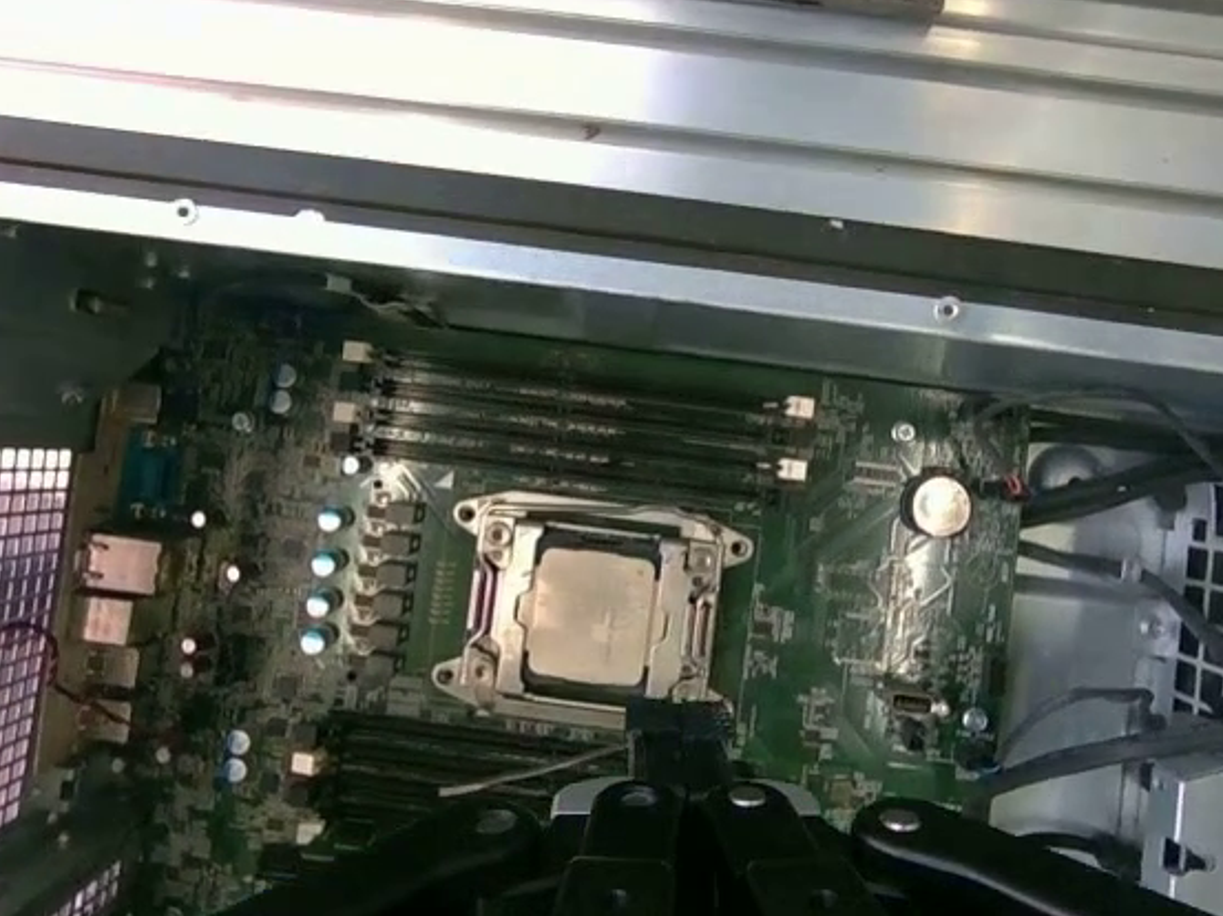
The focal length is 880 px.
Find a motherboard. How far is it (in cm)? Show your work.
Pixel: (427, 543)
Opposite edges: (88, 600), (1002, 681)
Span in pixels = sqrt((1002 - 88)^2 + (681 - 600)^2) = 918 px
Actual span ≈ 30.3 cm
Depth = focal length * actual span / span in pixels = 880 * 30.3 / 918 = 29.0 cm
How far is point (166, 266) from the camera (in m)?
0.248
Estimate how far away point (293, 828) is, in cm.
29.9
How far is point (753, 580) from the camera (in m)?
0.304
